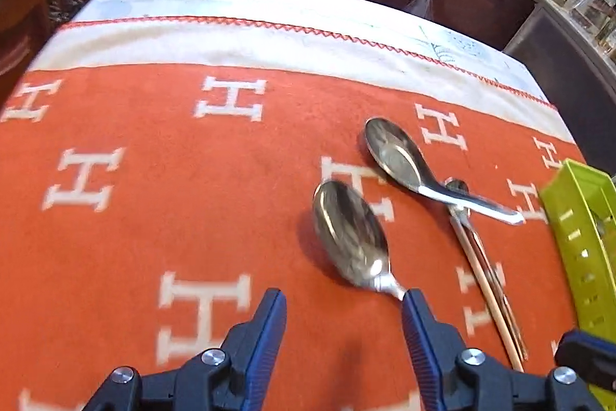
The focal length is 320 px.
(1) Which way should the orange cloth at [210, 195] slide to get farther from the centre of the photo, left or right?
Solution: left
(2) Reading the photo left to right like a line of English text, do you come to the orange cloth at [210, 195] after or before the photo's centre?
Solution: before
